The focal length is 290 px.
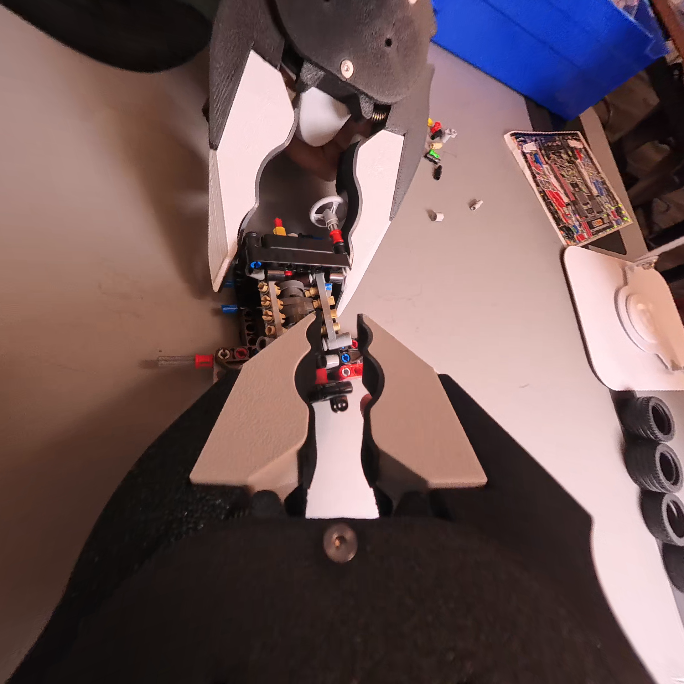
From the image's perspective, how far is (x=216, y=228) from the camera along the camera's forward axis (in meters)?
0.139

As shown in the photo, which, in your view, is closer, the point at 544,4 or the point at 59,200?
the point at 59,200

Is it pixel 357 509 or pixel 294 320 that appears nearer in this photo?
pixel 294 320

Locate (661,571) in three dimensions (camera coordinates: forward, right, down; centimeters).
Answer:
(25.2, 28.1, 20.2)

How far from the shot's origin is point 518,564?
0.047 metres

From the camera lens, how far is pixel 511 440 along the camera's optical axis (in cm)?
7.2

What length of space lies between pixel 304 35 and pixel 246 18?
0.074 feet

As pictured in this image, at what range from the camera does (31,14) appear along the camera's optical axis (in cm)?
17.0

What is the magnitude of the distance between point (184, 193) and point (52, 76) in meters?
0.097

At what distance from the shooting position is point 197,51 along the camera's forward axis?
212 mm

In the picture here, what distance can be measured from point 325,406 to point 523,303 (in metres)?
0.227

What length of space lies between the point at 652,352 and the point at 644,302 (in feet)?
0.205

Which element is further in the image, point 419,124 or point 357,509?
point 357,509

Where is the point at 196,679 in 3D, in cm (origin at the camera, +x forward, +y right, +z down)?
(3.7, -1.9, 4.3)

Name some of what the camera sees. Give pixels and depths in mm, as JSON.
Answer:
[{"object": "small grey steering wheel", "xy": [327, 211], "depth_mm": 161}, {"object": "printed instruction booklet", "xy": [570, 185], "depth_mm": 382}, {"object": "blue plastic box", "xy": [537, 48], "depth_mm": 342}]

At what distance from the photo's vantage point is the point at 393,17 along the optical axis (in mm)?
125

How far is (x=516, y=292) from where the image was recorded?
28.1cm

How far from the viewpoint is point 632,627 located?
0.224m
